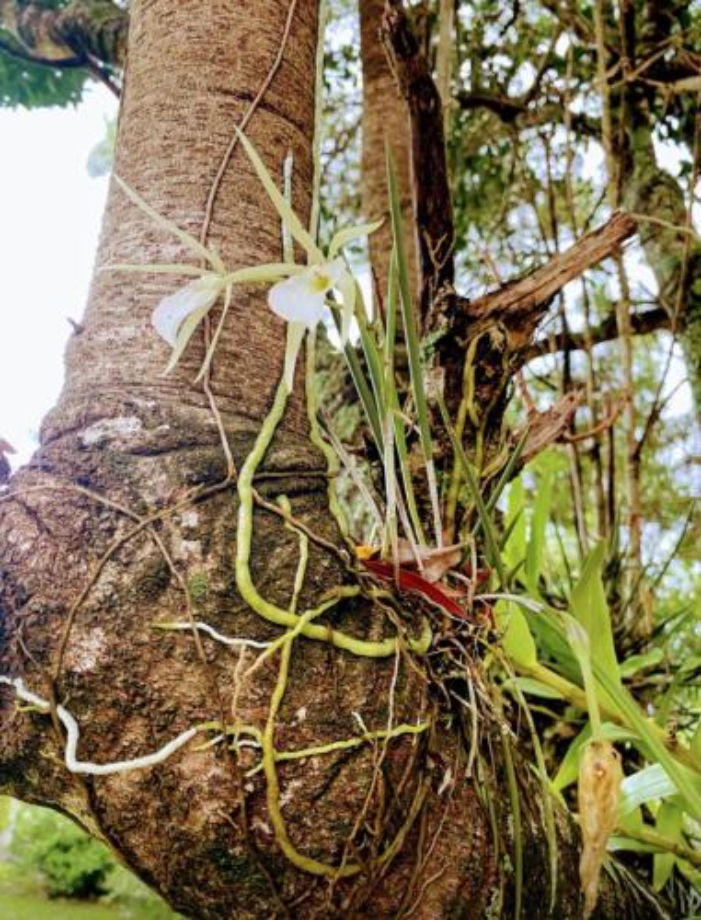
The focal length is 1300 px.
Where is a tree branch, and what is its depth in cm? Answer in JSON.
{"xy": [549, 278], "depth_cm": 72.9}
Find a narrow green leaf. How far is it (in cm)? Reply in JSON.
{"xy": [414, 345], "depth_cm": 63.1}
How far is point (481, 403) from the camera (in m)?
0.76
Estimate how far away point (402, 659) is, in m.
0.60
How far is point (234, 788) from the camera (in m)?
0.56
